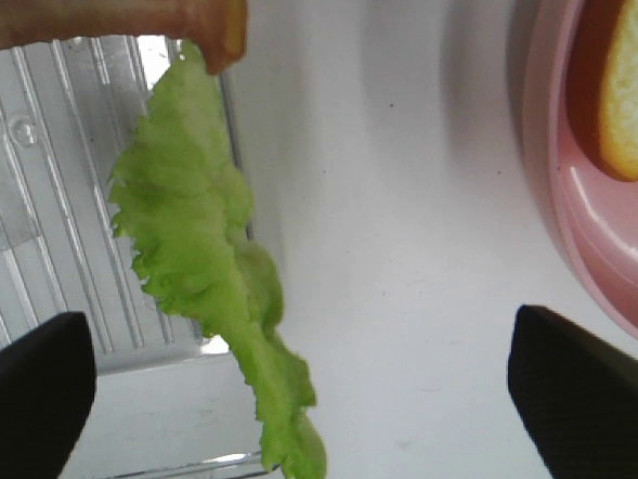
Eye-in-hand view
the lettuce at [196, 251] depth from viewpoint (inches) = 7
the lettuce at [196, 251] lateral side = left
